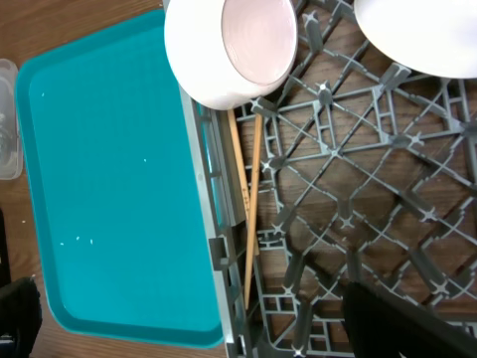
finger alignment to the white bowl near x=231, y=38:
Right 1.1 inches, up 2.6 inches.
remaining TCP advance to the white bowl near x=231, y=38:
7.2 inches.
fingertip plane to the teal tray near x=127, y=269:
11.0 inches.
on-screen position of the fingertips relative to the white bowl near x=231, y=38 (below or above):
Below.
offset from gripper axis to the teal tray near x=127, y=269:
Left 3.5 inches, down 9.0 inches.
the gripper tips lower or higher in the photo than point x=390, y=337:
Higher.
